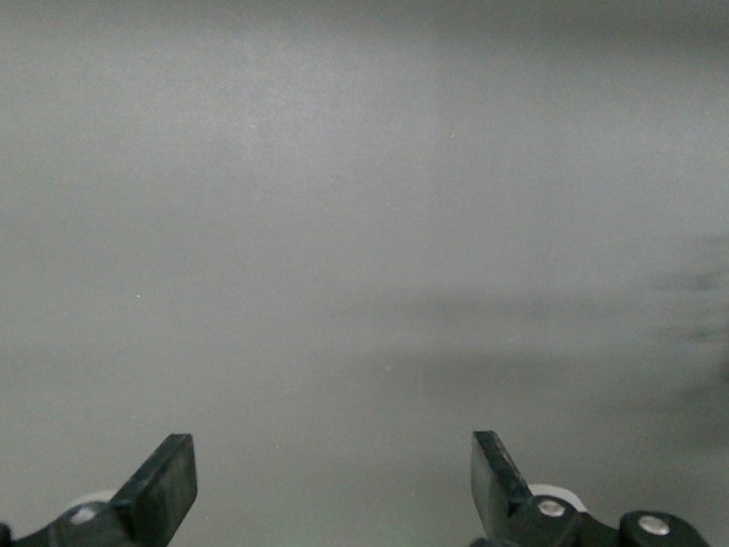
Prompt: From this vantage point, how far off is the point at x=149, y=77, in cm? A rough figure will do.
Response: Roughly 54 cm.

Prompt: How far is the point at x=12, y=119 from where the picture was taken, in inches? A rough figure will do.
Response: Roughly 22 in.

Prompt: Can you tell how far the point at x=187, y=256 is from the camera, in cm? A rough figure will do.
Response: Roughly 58 cm.

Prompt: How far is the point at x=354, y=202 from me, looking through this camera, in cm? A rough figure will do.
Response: Roughly 56 cm.

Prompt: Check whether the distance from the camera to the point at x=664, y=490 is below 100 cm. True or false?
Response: True.

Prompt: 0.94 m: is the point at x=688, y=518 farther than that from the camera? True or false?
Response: False.

